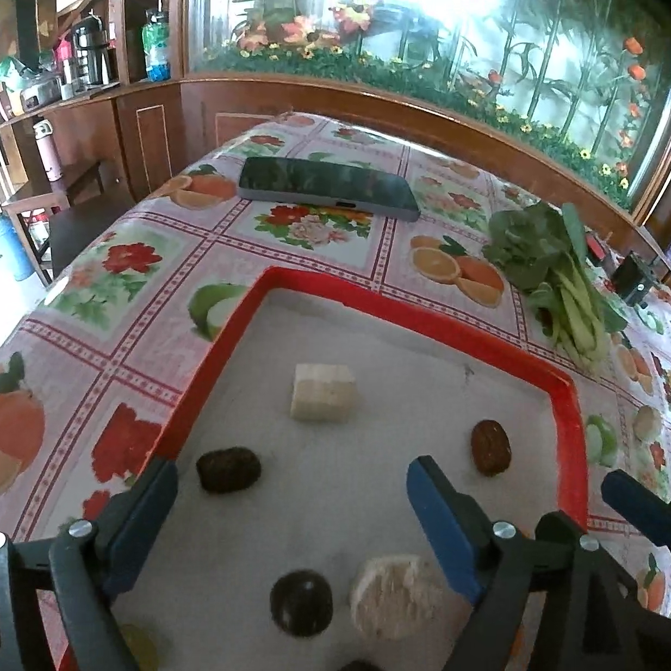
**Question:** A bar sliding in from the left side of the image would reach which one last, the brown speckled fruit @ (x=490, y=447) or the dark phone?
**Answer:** The brown speckled fruit

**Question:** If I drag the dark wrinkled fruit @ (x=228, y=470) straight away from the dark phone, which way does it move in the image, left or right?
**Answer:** Left

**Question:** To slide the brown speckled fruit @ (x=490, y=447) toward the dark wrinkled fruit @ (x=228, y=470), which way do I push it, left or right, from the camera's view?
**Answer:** Left

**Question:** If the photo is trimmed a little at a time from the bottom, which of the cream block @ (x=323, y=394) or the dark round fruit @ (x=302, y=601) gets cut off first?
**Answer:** The dark round fruit

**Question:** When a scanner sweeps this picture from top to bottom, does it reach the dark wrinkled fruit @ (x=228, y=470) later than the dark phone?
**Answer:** Yes

